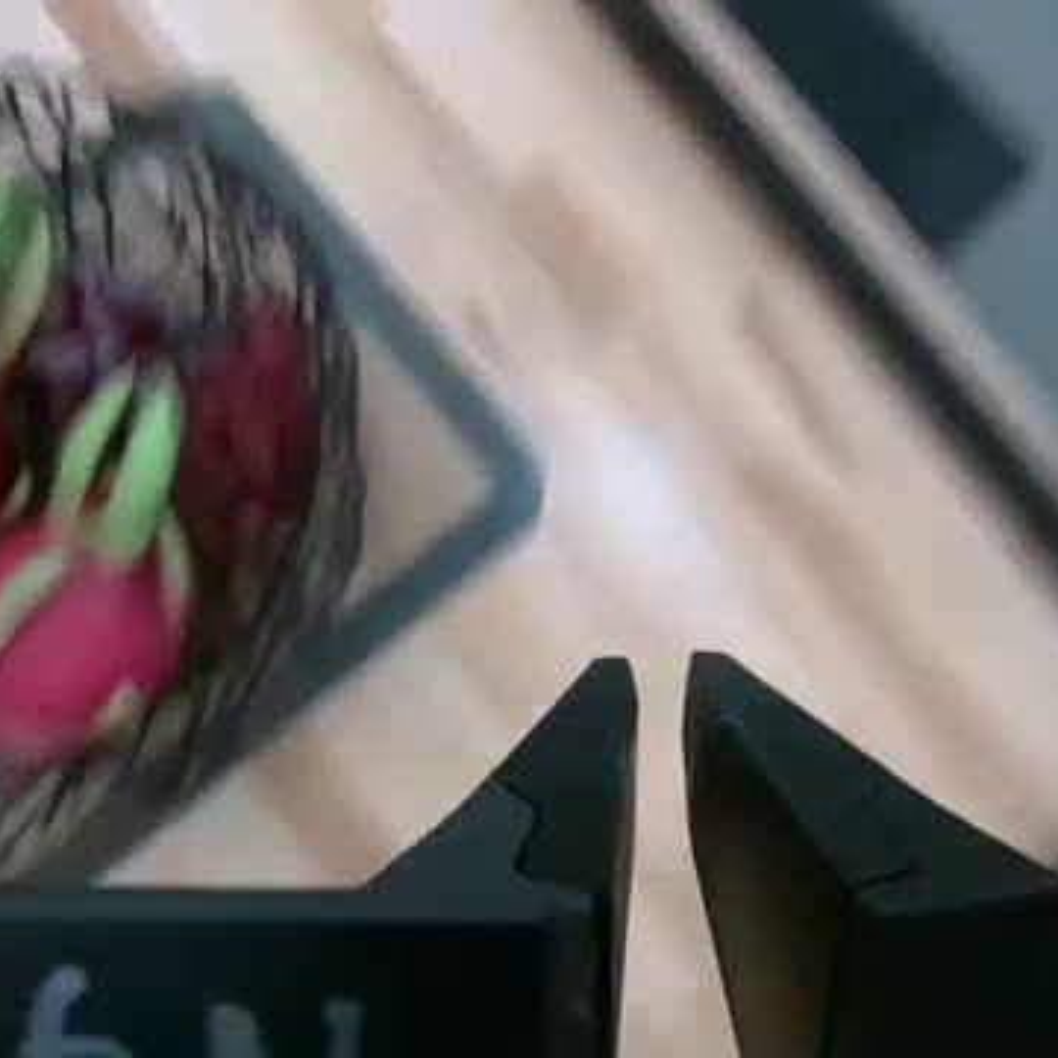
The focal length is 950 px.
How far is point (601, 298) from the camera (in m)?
0.473
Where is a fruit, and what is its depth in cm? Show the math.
Location: (69, 592)
Edge pixels: (26, 518), (181, 654)
Apparent span = √((181 - 26)² + (654 - 518)²) = 206 px
Real span ≈ 7.5 cm
Depth = focal length · real span / apparent span = 950 · 7.5 / 206 = 34.6 cm
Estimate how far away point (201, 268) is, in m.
0.471
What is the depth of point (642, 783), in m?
0.441
